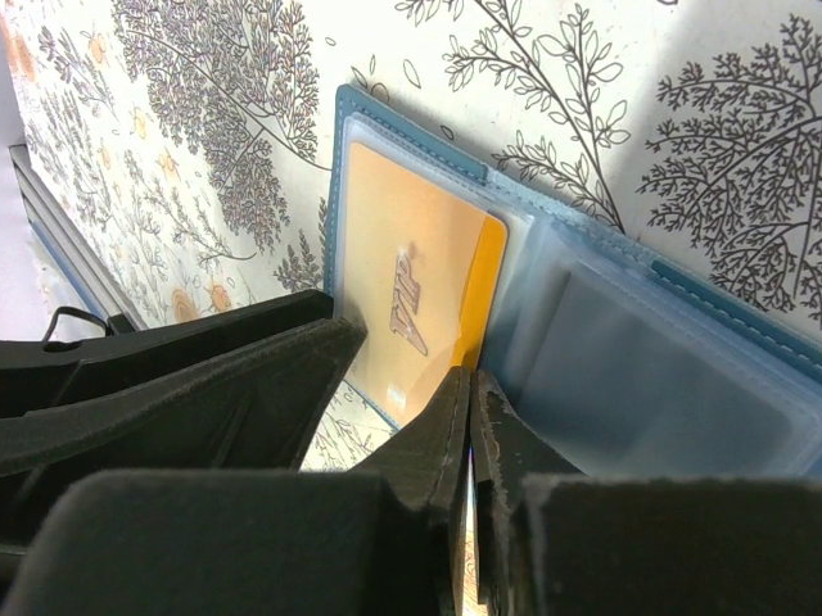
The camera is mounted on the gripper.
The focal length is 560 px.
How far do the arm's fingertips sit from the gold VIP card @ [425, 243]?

About 0.039 meters.

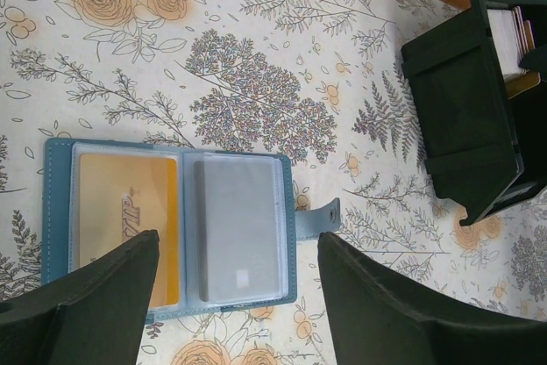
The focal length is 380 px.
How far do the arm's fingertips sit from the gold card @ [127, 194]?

About 0.090 meters.

